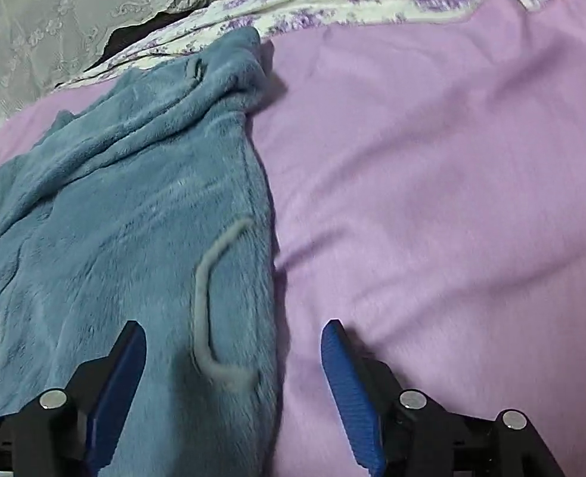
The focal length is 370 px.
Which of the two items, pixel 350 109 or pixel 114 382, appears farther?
pixel 350 109

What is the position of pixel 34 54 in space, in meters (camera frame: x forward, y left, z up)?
(0.650, 0.611, 0.459)

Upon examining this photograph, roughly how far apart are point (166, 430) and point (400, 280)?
10.1cm

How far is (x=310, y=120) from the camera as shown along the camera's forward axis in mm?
219

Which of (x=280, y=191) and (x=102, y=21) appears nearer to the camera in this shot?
(x=280, y=191)

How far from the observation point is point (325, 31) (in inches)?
11.92

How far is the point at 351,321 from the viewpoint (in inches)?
4.99

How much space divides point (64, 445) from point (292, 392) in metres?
0.078

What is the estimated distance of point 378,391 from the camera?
84 mm

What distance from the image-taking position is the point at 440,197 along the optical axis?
0.145m

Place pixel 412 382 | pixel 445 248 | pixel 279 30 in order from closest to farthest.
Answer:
pixel 412 382 → pixel 445 248 → pixel 279 30

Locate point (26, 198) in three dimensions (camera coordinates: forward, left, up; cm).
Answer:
(28.8, 25.6, 3.9)

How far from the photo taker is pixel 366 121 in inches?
7.74

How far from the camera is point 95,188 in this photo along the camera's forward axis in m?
0.246

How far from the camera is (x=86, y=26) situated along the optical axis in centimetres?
62.7

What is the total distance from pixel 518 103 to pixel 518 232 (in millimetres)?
88

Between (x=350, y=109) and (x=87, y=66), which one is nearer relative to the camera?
(x=350, y=109)

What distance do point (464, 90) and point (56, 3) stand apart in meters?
0.845

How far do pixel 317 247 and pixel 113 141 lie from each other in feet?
0.740

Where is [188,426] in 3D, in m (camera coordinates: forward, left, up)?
(0.116, 0.035, -0.068)

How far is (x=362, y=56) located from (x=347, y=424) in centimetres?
25.3

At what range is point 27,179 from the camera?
0.316 m

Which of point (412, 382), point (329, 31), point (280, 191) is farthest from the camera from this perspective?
point (329, 31)
